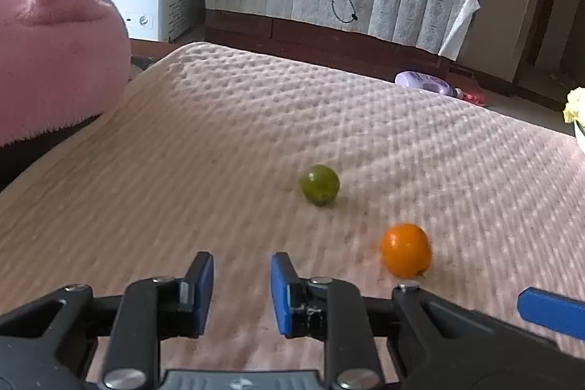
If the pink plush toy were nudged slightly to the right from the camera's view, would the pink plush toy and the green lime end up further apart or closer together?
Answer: closer together
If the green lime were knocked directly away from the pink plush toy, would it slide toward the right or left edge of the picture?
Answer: right
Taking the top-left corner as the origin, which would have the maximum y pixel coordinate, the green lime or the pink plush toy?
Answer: the green lime
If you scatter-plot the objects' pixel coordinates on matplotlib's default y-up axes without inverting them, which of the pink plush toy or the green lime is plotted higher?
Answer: the green lime
